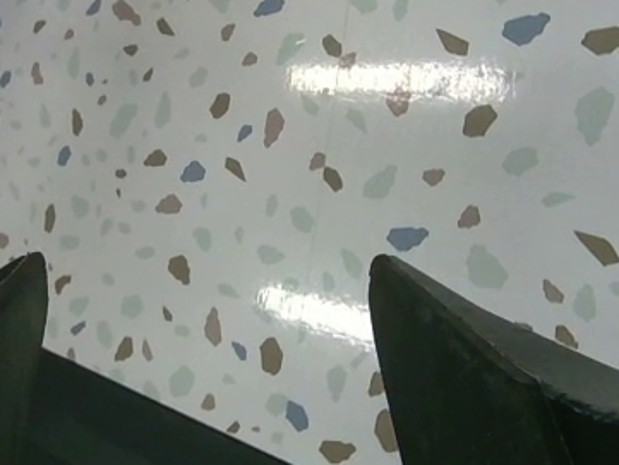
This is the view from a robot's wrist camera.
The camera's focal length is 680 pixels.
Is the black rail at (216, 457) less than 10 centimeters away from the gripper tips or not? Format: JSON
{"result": false}

